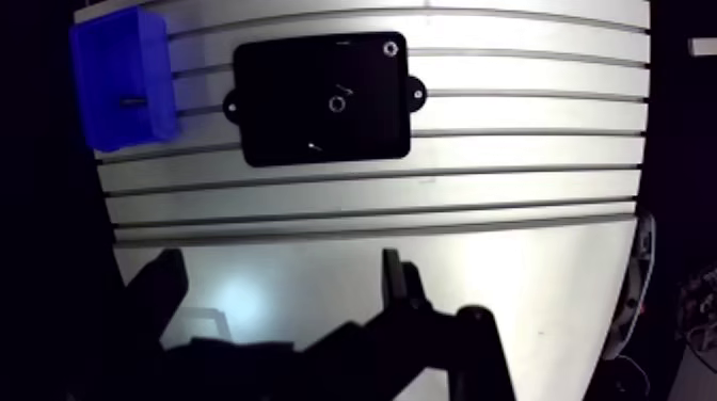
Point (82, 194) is 4 centimetres above the table.
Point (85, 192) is 4 centimetres above the table.
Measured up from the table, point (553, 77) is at 0 centimetres.
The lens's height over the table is 49 centimetres.
